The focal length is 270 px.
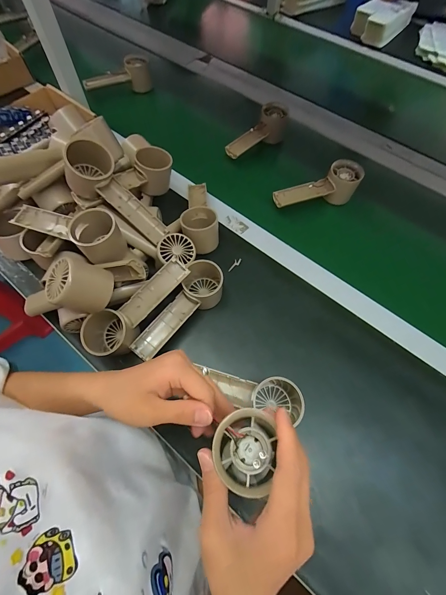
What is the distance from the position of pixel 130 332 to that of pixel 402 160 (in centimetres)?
65.7

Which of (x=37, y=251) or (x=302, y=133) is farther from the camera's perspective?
(x=302, y=133)

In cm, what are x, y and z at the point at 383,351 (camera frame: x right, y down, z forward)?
(22.3, 7.5, 37.4)

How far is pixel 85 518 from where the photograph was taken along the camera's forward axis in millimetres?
184

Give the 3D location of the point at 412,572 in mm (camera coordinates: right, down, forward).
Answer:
(202, 293, 287)

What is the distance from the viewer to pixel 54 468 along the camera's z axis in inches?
7.45

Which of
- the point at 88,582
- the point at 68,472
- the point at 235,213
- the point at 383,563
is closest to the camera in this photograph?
the point at 88,582

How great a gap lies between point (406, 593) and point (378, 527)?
56 millimetres

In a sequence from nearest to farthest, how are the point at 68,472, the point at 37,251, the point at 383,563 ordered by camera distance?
the point at 68,472 → the point at 383,563 → the point at 37,251

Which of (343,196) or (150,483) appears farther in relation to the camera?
(343,196)

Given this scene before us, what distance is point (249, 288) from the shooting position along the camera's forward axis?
0.426m

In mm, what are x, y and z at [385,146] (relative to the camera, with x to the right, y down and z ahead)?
(363, -339, 602)

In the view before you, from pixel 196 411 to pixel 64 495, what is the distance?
0.338ft

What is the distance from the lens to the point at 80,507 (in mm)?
187

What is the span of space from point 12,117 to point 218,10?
1.929 m

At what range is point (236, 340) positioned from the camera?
1.332 feet

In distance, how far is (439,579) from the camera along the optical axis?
0.286m

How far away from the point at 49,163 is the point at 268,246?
35.4 centimetres

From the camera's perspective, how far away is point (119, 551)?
0.610ft

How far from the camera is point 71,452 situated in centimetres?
20.6

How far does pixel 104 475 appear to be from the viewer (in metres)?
0.219

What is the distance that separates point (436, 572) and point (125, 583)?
1.081ft

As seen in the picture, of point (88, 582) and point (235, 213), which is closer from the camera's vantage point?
point (88, 582)
